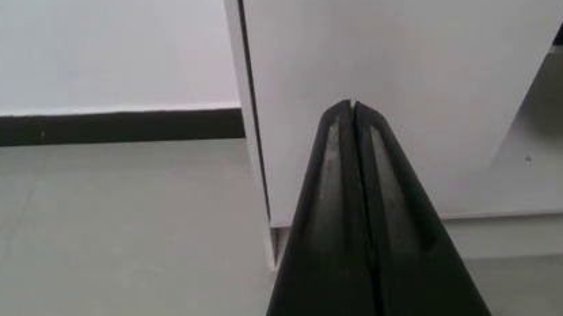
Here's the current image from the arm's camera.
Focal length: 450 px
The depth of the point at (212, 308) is 53 cm.
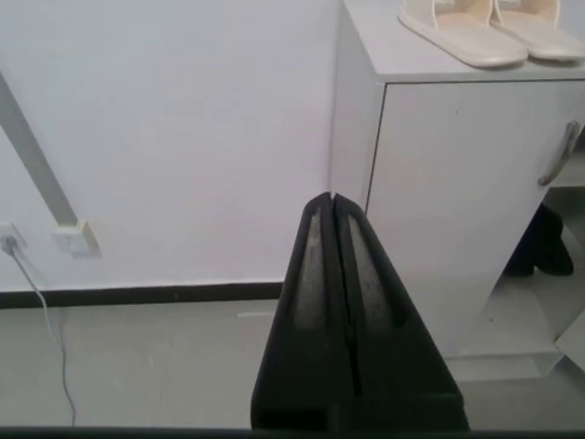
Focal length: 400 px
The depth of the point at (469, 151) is 39 cm.
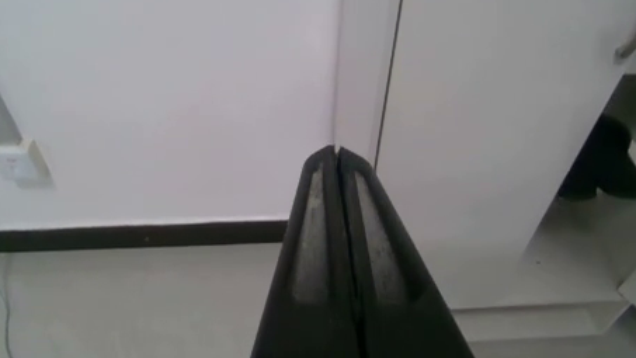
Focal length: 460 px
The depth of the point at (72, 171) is 72 cm.
